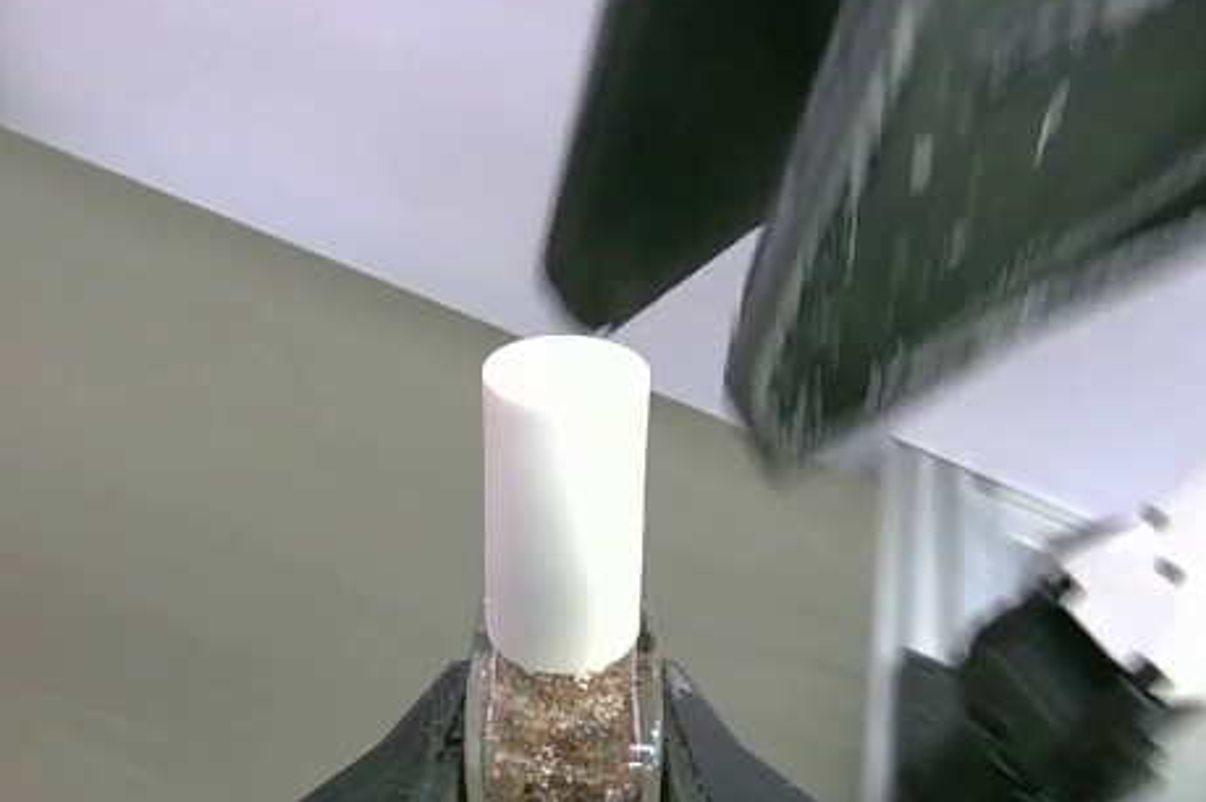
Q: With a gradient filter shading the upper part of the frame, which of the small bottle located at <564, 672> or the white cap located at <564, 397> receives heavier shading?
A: the white cap
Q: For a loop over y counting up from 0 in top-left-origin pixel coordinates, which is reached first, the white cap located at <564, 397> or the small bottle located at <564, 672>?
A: the white cap
